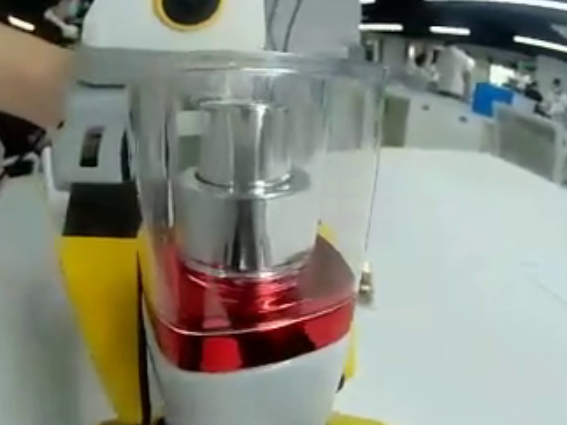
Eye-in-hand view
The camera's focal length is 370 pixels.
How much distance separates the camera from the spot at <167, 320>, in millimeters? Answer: 58
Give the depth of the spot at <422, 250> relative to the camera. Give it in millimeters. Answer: 367
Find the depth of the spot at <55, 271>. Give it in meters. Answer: 0.275
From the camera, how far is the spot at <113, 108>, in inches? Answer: 5.2
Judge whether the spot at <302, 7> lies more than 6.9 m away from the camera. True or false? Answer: false
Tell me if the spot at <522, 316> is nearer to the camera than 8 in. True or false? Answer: false
